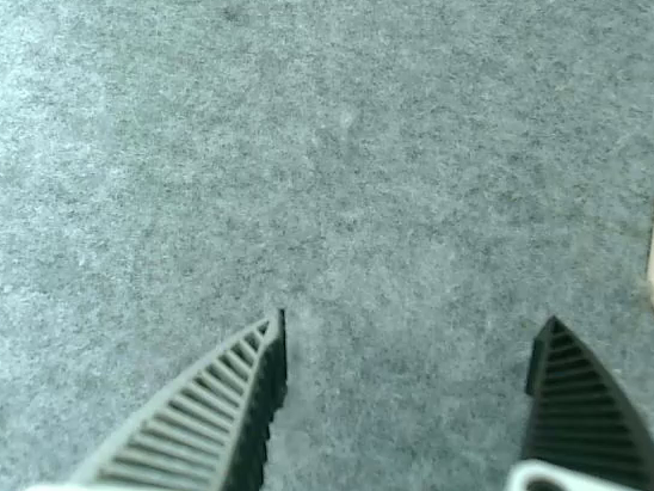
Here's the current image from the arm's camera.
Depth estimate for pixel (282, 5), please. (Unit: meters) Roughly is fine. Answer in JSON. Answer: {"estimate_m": 0.22}
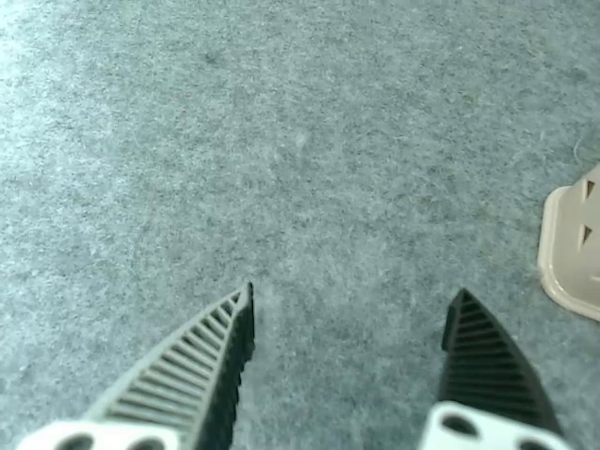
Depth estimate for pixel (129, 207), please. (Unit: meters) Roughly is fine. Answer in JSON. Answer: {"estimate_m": 0.18}
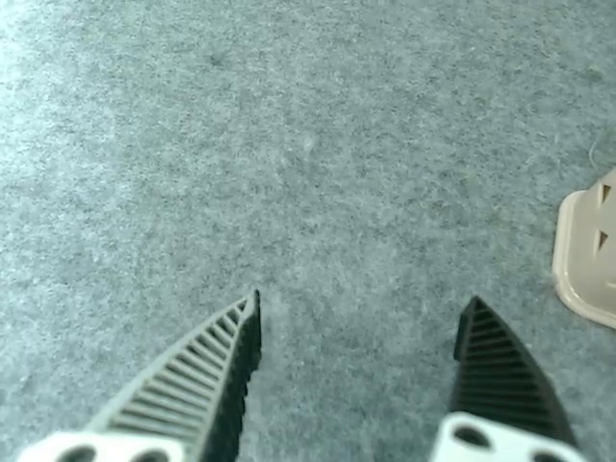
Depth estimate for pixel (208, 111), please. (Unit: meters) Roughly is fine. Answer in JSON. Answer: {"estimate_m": 0.20}
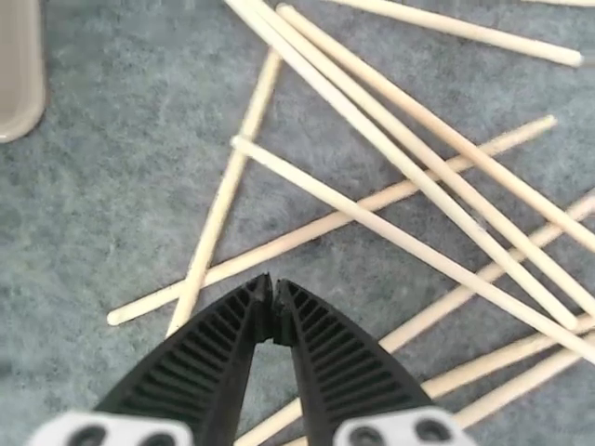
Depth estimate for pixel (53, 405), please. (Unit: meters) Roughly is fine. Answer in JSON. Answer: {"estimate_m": 0.16}
